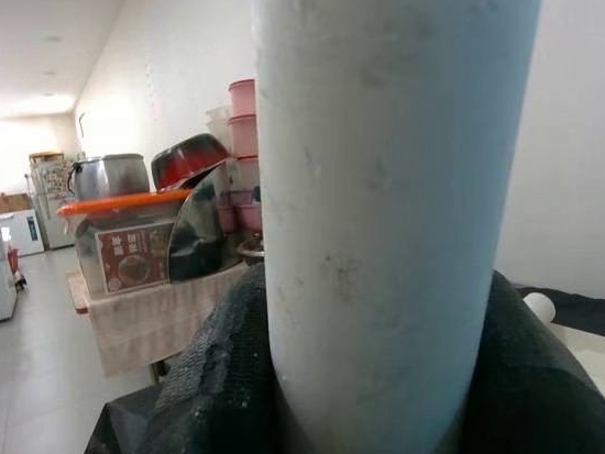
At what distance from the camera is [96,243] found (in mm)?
1222

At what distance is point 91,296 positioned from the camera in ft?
4.037

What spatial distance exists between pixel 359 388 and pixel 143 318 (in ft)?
4.220

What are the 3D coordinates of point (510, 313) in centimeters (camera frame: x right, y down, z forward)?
(3.3, 1.4, 6.8)

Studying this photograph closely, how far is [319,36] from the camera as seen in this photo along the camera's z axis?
0.050 metres

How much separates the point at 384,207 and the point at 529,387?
0.103 ft

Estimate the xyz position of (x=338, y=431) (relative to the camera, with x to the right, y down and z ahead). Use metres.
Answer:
(0.005, 0.028, 0.059)

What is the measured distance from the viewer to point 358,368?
55mm

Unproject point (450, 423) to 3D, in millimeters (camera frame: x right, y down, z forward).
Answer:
(21, 28, 62)

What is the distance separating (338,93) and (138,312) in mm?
1291

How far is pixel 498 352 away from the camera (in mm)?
62

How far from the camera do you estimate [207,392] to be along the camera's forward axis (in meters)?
0.058

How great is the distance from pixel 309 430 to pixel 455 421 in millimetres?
21

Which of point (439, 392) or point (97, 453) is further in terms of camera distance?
point (97, 453)

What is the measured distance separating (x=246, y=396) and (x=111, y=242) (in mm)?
1283

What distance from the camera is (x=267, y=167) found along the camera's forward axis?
58 millimetres

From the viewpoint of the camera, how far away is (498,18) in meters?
0.048

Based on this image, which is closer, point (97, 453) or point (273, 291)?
point (273, 291)

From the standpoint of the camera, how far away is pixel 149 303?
124.4 cm
